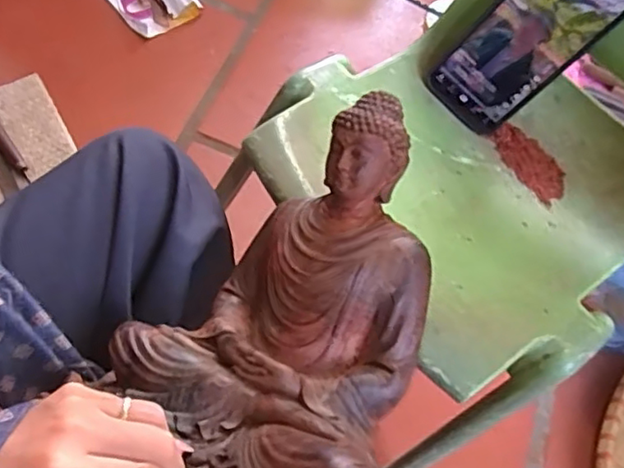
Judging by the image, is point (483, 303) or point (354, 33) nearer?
point (483, 303)

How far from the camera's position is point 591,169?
1.947 ft

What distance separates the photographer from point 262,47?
89.4 cm

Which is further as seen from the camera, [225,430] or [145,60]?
[145,60]

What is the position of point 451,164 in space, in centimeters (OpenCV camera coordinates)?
(11.9, -6.2, 57.0)

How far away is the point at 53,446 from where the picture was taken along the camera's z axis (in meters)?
0.273

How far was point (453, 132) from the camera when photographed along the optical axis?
0.593 metres

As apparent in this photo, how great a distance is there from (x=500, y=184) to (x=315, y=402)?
0.291 m

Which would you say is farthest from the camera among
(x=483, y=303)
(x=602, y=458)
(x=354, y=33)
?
(x=354, y=33)

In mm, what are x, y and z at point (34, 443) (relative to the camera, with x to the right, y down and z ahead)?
(-129, 98, 277)

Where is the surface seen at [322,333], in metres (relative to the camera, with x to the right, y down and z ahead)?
(0.004, 0.063, 0.412)

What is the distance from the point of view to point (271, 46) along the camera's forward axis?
2.948ft

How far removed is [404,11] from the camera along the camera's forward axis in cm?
97.2

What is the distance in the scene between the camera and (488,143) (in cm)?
59.7

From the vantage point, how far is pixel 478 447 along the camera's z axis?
706 mm

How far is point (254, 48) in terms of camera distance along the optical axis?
89.1 cm

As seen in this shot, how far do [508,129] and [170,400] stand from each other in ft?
1.308

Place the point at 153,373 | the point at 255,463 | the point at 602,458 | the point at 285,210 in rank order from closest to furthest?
the point at 255,463 < the point at 153,373 < the point at 285,210 < the point at 602,458

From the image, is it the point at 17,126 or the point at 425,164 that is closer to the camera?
the point at 425,164

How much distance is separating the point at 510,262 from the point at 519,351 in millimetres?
80

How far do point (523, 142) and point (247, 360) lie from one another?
35.0cm

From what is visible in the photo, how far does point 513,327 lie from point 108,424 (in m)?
0.314

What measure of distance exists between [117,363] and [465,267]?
0.911ft
